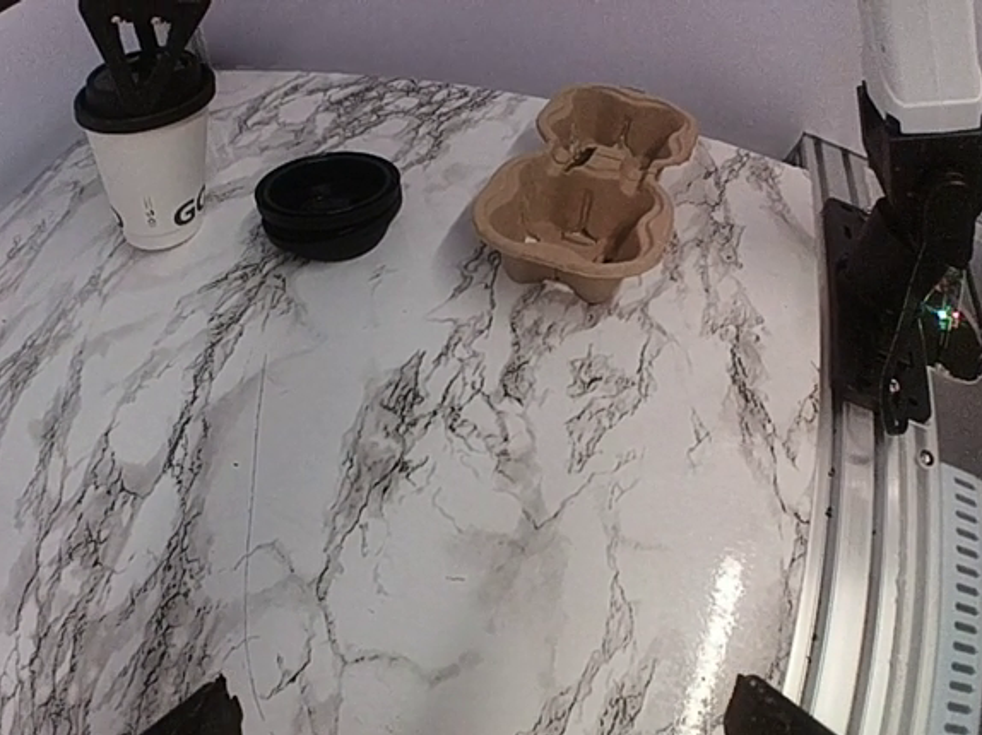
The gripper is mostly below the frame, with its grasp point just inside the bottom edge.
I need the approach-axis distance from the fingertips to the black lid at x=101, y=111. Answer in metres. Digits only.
0.240
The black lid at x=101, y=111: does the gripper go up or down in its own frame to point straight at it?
up
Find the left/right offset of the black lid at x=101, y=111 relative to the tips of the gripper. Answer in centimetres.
21.7 to the left
